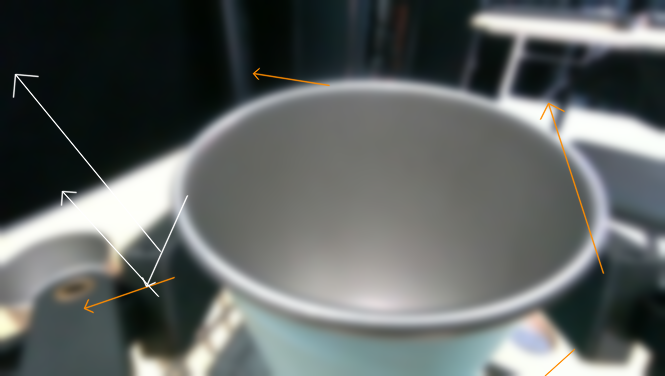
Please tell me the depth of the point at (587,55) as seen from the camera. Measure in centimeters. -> 150 cm
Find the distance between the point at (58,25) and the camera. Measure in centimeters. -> 95 cm
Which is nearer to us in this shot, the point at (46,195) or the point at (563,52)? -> The point at (46,195)
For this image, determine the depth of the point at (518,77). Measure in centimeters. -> 169 cm
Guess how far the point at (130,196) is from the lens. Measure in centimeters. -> 47 cm
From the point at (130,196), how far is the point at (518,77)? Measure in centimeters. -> 181 cm
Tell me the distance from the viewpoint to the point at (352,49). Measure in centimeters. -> 131 cm
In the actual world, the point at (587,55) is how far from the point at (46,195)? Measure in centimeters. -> 216 cm
